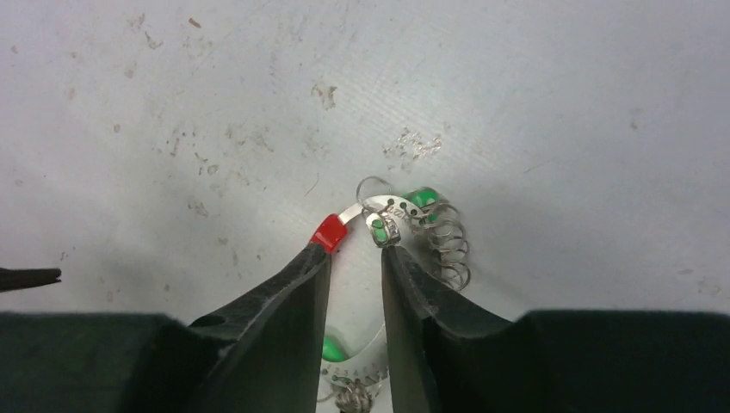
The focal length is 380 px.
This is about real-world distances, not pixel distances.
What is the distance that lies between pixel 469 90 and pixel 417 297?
0.584ft

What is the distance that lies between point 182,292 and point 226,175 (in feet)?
0.338

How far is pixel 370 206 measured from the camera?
0.830 ft

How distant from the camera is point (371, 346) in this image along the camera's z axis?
0.259 metres

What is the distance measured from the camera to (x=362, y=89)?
0.821 ft

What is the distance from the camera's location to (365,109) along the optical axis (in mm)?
250

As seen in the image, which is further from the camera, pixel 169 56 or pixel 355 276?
pixel 169 56

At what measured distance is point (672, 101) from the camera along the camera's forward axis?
20.3 centimetres

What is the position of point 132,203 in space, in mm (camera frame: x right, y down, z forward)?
(-192, -2, 309)

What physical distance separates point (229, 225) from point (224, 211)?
0.039 ft

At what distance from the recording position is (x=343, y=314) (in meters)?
0.263

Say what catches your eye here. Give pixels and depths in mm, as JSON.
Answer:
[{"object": "small green-marked clasp", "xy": [380, 229], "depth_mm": 251}]

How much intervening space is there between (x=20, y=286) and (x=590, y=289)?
320 millimetres

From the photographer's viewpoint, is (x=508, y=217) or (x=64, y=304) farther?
(x=64, y=304)

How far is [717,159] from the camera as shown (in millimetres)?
199

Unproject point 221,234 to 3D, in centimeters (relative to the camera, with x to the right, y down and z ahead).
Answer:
(-10.8, 2.2, 28.7)

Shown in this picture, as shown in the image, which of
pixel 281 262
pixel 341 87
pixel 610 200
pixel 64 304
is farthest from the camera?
pixel 64 304

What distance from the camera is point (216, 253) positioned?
0.289m
